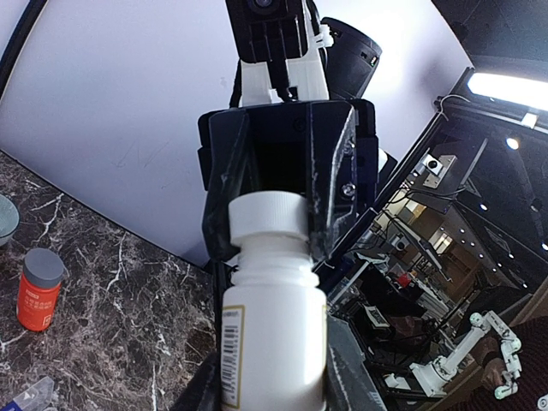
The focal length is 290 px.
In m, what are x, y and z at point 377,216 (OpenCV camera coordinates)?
(0.316, 0.028, 0.803)

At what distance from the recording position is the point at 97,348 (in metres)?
0.334

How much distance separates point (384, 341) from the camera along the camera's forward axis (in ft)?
9.726

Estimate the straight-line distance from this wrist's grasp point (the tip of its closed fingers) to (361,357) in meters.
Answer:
0.865

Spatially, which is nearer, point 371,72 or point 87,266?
point 371,72

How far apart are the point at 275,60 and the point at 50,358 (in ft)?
1.340

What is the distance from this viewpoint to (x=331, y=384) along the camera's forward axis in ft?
0.231

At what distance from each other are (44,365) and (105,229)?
0.353 m

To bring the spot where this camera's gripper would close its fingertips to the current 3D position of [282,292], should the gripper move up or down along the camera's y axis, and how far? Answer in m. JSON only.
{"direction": "up", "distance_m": 0.030}

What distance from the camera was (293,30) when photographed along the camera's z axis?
0.117 metres

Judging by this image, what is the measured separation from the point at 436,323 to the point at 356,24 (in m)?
4.020

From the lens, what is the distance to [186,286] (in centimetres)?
60.0

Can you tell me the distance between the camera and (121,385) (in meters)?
0.311

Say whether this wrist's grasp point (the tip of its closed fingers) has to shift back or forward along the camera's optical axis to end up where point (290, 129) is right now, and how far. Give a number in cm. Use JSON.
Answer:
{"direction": "forward", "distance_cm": 5.1}

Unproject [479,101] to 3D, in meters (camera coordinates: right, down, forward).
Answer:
(0.509, -0.251, 0.543)

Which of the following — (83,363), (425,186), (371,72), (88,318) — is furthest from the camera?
(425,186)

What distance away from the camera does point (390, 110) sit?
2.255 ft

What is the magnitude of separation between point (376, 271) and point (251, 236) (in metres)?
3.744

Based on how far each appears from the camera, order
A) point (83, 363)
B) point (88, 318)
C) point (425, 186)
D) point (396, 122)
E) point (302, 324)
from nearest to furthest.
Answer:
point (302, 324) < point (83, 363) < point (88, 318) < point (396, 122) < point (425, 186)

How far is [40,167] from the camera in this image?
1.871 ft

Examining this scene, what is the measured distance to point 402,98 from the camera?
680 mm

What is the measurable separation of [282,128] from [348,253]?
30.18 inches

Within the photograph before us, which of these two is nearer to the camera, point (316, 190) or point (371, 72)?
point (316, 190)

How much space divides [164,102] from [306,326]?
2.041ft

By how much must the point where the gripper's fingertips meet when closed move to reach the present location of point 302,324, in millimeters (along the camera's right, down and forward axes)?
(8, -21, -15)

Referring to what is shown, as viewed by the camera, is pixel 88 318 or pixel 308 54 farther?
pixel 88 318

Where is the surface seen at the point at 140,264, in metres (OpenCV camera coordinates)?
(-0.260, 0.119, 0.561)
